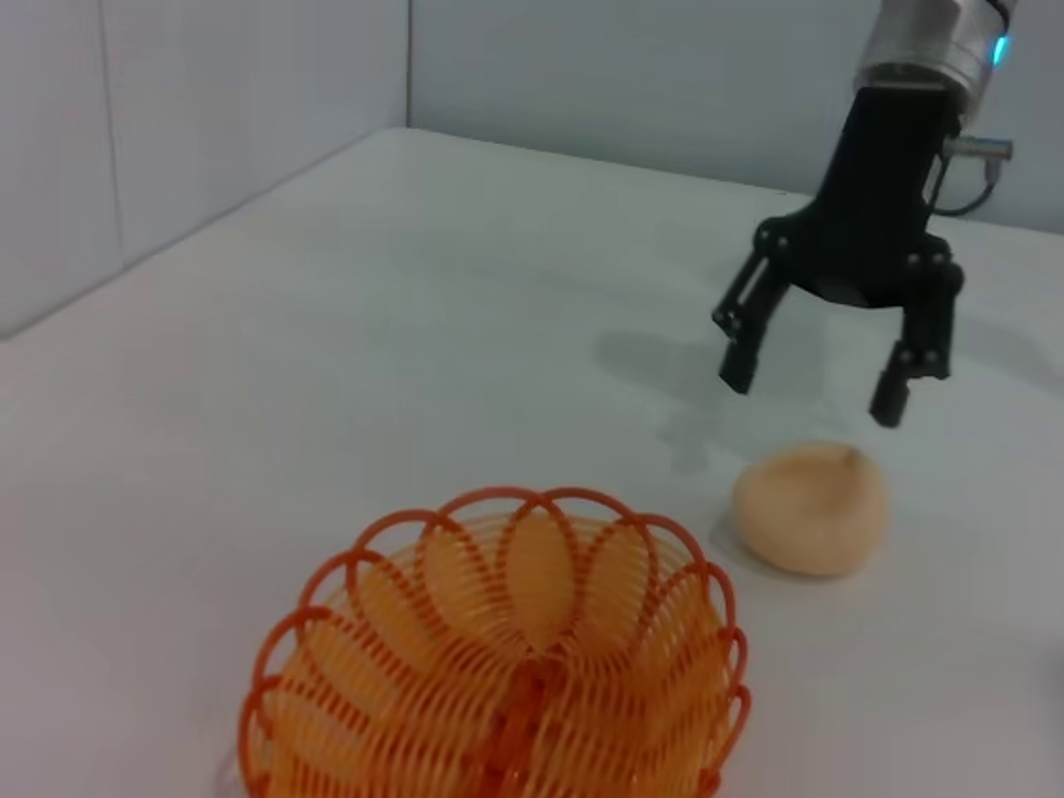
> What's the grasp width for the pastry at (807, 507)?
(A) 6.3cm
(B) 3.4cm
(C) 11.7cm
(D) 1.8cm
A
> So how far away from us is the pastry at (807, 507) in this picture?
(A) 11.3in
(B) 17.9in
B
